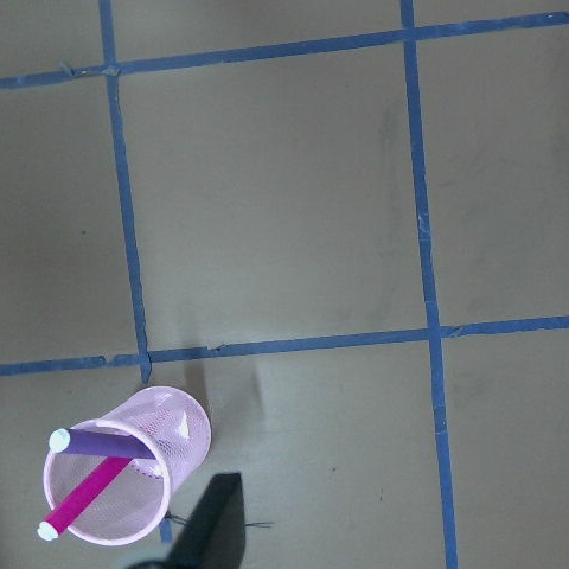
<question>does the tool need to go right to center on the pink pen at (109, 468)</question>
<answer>No.</answer>
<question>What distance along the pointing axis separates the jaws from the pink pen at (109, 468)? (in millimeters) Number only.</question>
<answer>226</answer>
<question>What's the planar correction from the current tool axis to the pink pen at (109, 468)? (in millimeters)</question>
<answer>left: 200; down: 99</answer>
